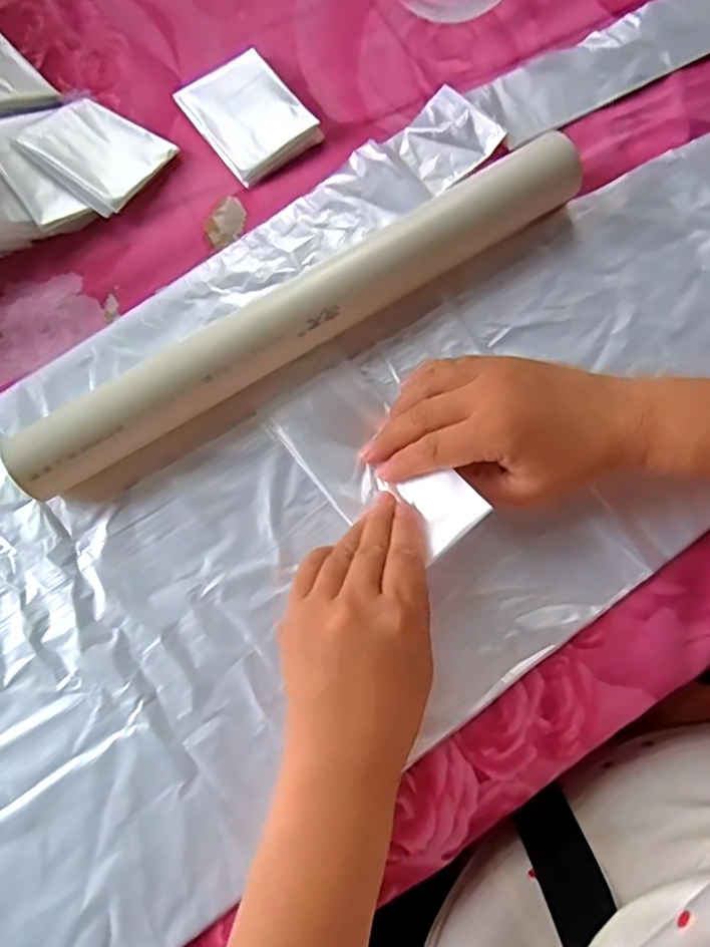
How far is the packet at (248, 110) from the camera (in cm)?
38.5
